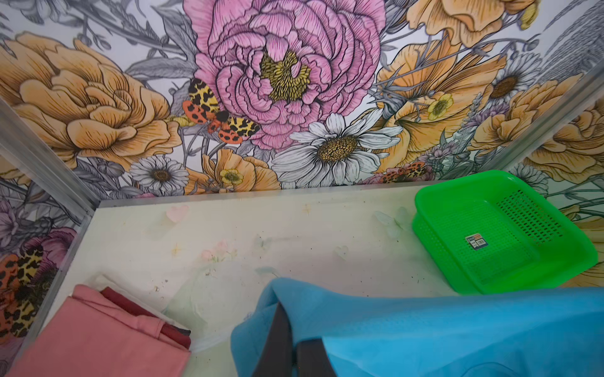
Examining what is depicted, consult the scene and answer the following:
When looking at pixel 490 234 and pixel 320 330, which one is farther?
pixel 490 234

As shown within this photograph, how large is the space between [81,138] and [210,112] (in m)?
0.263

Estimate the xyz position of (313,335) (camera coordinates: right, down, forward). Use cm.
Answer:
(0.6, 4.6, 6.7)

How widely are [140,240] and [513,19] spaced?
0.855 meters

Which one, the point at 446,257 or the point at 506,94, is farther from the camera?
the point at 506,94

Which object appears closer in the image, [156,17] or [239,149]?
[156,17]

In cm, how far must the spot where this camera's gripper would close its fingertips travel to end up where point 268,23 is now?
37.5

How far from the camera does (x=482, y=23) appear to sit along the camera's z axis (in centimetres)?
38.1

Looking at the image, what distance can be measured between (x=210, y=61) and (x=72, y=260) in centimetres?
48.5

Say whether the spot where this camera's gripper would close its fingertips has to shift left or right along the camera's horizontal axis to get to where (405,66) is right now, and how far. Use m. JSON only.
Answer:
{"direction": "right", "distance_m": 0.220}

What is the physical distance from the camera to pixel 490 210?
641 millimetres

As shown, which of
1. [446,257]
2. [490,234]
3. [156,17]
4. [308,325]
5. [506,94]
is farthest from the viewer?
[490,234]

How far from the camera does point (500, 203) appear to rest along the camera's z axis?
25.12 inches

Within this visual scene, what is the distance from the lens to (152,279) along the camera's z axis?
1.442 ft

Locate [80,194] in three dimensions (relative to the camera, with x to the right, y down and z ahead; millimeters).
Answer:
(-509, 29, 504)

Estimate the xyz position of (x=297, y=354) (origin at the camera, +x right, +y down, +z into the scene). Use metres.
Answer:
(0.001, 0.048, 0.063)

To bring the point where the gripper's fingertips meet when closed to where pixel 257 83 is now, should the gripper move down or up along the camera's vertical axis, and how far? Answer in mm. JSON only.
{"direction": "up", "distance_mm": 224}

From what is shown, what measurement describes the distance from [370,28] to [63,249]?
776 millimetres

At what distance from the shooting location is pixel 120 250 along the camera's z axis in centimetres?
46.7

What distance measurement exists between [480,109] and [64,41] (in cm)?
83.0

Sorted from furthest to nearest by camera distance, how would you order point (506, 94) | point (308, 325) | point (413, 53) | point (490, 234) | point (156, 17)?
point (490, 234) → point (506, 94) → point (413, 53) → point (156, 17) → point (308, 325)

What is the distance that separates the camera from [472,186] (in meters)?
0.600

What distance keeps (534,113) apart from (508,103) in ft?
0.372

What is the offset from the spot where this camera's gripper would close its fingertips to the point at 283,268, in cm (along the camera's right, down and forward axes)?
(-2.3, 13.3, 38.6)

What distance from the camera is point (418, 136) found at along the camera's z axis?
56.4cm

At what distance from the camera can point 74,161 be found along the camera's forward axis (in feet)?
1.508

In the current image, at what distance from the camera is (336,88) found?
1.414ft
